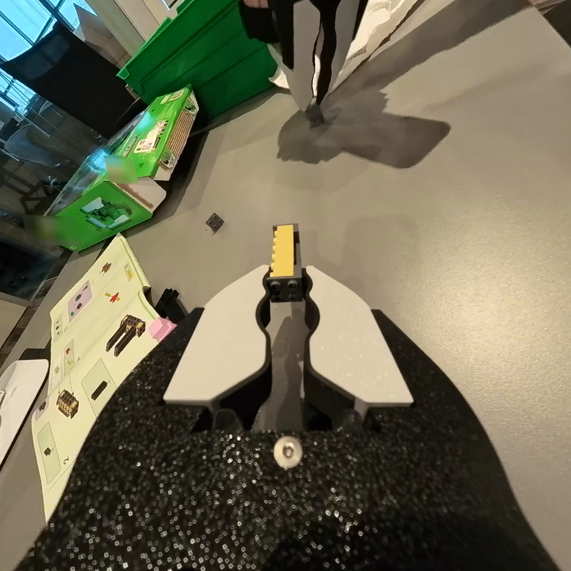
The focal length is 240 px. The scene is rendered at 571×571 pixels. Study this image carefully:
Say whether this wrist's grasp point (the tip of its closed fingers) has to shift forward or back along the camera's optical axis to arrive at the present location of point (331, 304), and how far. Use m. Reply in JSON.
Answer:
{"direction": "back", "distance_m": 0.046}

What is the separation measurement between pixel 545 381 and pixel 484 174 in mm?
124

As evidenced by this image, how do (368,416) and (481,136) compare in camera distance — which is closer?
(368,416)

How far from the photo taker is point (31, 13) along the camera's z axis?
3.085 meters

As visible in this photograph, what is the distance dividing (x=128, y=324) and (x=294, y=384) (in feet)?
0.634

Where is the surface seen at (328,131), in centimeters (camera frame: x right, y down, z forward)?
(4.6, -16.5, 25.8)

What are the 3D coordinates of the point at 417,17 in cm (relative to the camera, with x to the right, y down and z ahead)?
(15.1, -30.5, 27.3)

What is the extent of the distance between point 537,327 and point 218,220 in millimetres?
267

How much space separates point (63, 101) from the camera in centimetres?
93.4

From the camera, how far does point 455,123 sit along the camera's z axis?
0.594 ft

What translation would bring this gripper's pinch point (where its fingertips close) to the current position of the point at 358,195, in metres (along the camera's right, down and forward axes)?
(0.060, -0.065, 0.052)

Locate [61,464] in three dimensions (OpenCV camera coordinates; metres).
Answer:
(-0.201, 0.161, 0.215)

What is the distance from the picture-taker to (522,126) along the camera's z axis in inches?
6.07

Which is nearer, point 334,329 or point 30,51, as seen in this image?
point 334,329

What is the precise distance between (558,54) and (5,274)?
4.767 metres

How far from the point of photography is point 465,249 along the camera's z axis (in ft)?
0.452

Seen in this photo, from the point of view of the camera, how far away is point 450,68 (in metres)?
0.210

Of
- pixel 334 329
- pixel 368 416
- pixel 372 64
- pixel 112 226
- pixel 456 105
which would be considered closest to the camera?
pixel 368 416

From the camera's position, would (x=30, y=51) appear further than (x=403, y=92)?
Yes

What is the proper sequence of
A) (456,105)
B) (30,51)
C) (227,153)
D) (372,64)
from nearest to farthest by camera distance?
(456,105), (372,64), (227,153), (30,51)

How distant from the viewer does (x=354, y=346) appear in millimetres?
79

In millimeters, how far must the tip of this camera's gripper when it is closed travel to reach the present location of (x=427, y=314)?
83

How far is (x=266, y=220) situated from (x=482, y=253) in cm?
17.5

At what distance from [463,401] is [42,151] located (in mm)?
4427

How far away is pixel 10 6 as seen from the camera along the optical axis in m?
3.011

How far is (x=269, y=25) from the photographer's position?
0.663 ft

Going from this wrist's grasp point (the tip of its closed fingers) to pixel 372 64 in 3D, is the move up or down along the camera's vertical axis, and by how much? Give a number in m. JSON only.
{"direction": "up", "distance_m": 0.246}
